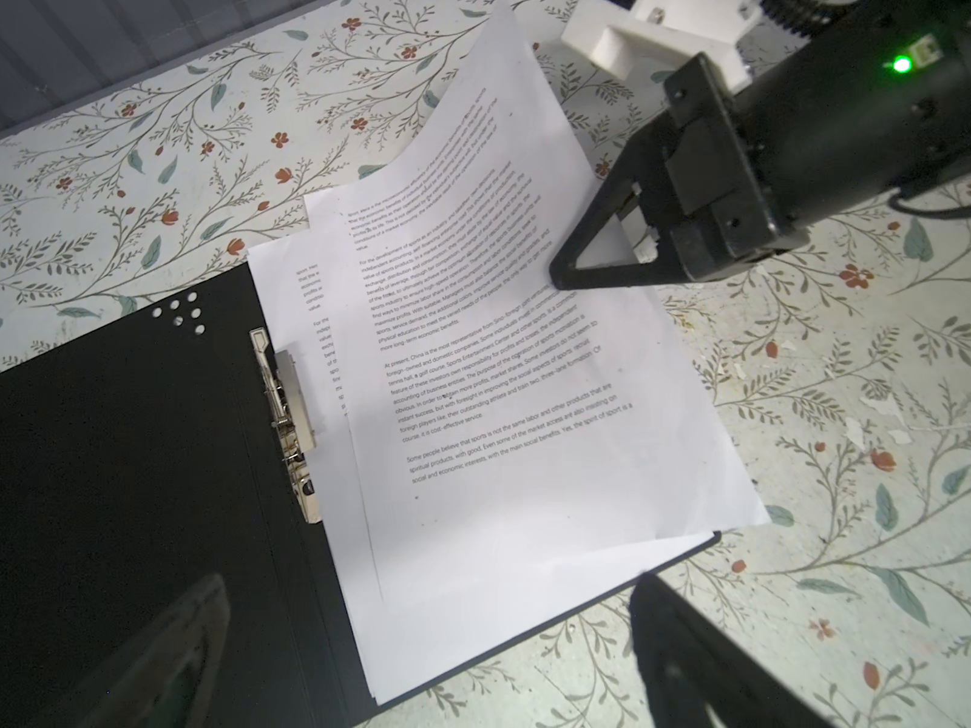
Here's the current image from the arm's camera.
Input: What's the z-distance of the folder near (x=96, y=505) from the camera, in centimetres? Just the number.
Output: 28.3
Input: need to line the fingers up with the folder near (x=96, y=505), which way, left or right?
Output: left
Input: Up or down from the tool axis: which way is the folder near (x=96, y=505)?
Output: down
